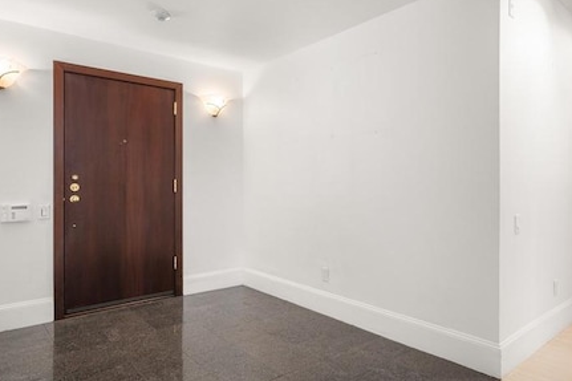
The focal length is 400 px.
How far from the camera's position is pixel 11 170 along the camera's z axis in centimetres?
377

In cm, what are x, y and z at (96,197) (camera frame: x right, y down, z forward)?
(-178, 6, 410)

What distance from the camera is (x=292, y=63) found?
418 cm

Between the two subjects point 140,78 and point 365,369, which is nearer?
point 365,369

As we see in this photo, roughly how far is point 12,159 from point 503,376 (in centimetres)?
420

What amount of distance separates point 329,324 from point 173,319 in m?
1.44

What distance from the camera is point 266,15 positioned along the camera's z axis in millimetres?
3335

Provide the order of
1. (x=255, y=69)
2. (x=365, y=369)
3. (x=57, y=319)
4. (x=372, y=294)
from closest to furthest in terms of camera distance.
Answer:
(x=365, y=369) < (x=372, y=294) < (x=57, y=319) < (x=255, y=69)

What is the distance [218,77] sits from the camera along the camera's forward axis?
4.86m

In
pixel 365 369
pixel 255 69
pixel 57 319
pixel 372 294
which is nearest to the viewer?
pixel 365 369

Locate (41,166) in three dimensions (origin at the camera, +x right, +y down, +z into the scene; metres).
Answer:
(-2.14, -0.21, 3.88)

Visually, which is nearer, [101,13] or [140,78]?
[101,13]

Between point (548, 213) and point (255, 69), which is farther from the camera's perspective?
point (255, 69)

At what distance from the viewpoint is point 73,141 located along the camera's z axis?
158 inches

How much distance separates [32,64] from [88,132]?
70 centimetres

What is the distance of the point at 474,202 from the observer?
2.48m

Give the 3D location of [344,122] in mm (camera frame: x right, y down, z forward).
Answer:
(536, -607, 3506)

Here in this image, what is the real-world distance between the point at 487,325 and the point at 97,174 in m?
3.67

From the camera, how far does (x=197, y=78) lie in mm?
4715

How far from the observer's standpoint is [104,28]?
3852 mm

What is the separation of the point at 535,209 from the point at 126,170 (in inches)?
149

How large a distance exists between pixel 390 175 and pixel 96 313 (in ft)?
9.99

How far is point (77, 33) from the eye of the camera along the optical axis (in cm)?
400
